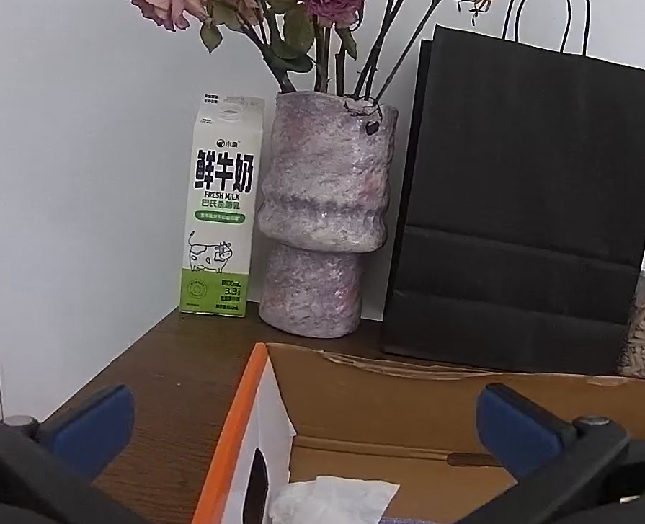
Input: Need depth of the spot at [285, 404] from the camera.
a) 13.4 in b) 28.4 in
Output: a) 13.4 in
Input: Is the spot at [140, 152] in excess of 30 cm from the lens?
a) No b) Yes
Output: b) Yes
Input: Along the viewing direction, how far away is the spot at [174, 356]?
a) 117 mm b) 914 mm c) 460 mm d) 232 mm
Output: c) 460 mm
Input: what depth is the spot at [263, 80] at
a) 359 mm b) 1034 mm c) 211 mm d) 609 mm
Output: d) 609 mm
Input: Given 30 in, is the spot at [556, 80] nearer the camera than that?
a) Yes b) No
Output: a) Yes
